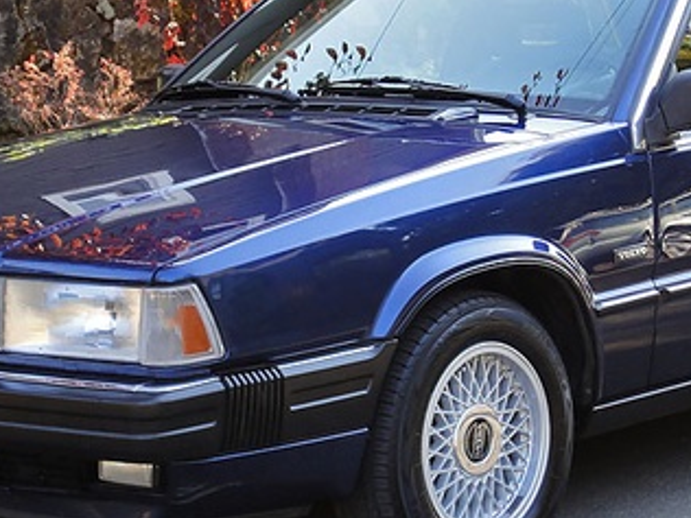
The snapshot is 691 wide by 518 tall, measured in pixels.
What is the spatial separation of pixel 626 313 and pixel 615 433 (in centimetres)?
129

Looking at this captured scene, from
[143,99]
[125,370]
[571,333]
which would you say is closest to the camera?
[125,370]

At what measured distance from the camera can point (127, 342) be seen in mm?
4567

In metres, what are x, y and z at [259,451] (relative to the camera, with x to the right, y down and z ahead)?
(-0.19, 0.43, 4.66)

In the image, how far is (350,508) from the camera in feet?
16.1

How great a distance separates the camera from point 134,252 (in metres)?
4.61

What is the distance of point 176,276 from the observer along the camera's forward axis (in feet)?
14.8

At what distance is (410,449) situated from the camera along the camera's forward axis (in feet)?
16.0

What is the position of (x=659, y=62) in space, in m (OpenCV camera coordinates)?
(0.86, -0.54, 5.64)

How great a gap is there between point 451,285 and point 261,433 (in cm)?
64

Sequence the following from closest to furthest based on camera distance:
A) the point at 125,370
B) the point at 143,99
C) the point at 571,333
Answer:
the point at 125,370 → the point at 571,333 → the point at 143,99

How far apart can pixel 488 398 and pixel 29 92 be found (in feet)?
18.3

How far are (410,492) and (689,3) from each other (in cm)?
176

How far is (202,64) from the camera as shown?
21.1ft

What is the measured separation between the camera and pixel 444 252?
16.2ft

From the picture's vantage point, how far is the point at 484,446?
513cm

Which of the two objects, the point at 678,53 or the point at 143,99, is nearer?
the point at 678,53

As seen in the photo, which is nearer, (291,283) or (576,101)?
(291,283)

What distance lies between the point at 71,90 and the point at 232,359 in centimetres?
594

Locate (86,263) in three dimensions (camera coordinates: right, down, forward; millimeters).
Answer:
(-572, 9, 4613)

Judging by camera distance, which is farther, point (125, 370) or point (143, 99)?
point (143, 99)

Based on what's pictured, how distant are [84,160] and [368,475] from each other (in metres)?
1.23

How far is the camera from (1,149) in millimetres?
5865
